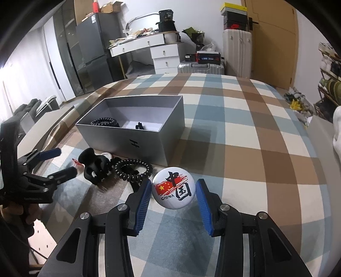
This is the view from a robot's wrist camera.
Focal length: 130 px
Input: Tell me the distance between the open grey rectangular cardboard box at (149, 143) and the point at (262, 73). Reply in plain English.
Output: Roughly 2103mm in a straight line.
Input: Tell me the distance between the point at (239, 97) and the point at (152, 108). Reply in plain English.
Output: Roughly 248mm in a straight line.
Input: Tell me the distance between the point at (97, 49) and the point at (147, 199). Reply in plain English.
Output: Roughly 2174mm in a straight line.
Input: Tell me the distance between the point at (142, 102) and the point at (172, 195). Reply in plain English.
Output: Roughly 187mm in a straight line.
